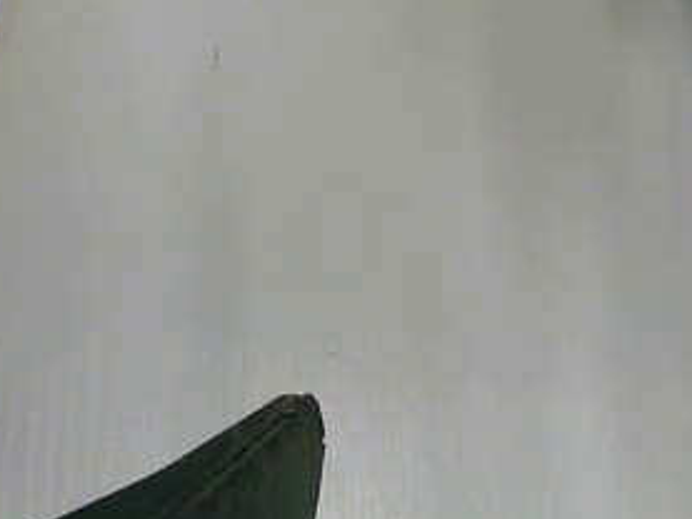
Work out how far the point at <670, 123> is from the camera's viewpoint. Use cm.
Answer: 47.5 centimetres
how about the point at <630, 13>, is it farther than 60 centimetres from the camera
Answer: no
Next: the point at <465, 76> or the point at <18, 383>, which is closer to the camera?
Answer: the point at <18, 383>
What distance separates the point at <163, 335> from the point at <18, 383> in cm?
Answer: 4.8 centimetres
